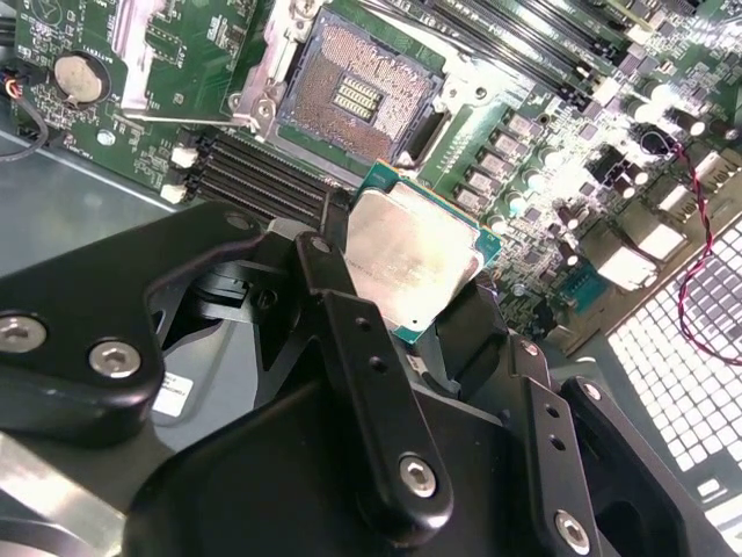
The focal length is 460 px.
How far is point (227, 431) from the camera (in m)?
0.067
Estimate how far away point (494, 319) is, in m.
0.136
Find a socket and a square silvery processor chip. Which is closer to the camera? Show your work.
Socket: pixel (349, 98), depth ≈ 20.4 cm
Square silvery processor chip: pixel (408, 259), depth ≈ 14.6 cm
Compare the depths: 14.6 < 20.4
Closer: square silvery processor chip
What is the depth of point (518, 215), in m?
0.236
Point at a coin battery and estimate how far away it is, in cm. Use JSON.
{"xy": [77, 78], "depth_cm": 20.0}
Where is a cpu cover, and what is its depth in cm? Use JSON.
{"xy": [143, 49], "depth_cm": 14.9}
